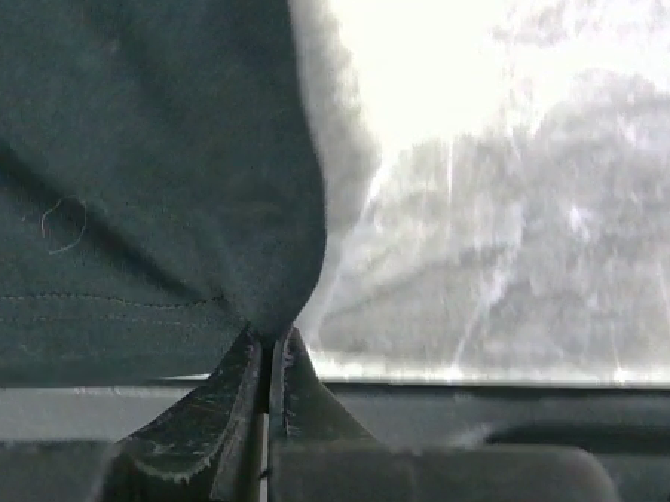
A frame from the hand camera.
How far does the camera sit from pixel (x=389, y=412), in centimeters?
It's about 16.3cm away.

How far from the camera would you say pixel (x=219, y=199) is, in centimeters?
Around 13.1cm.

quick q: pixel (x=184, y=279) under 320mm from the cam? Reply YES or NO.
YES

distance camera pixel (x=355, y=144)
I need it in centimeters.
I'd estimate 12.4cm.

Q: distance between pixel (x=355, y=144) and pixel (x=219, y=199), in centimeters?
About 3.3cm apart.

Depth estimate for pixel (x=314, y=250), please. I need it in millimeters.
I'd say 138mm.

